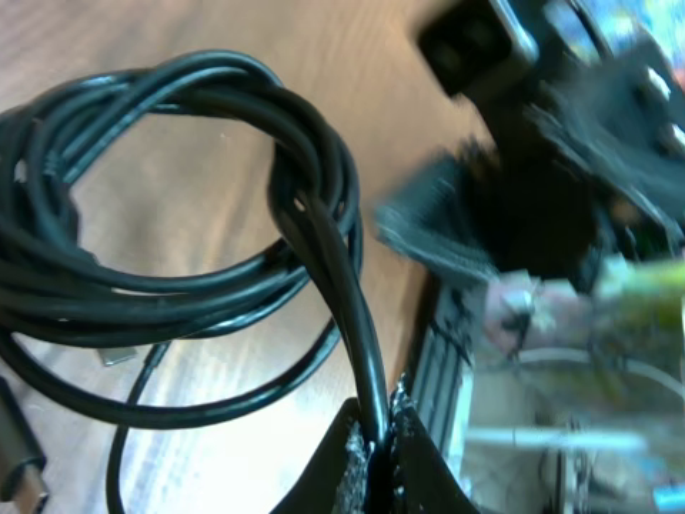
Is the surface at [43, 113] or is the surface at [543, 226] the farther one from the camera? surface at [543, 226]
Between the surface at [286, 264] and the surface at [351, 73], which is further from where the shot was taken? surface at [351, 73]
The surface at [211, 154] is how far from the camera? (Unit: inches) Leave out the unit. 12.8
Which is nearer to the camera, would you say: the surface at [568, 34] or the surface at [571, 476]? surface at [568, 34]
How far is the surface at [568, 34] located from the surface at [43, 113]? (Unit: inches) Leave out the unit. 8.0
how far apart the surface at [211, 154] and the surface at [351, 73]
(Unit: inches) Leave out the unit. 7.1
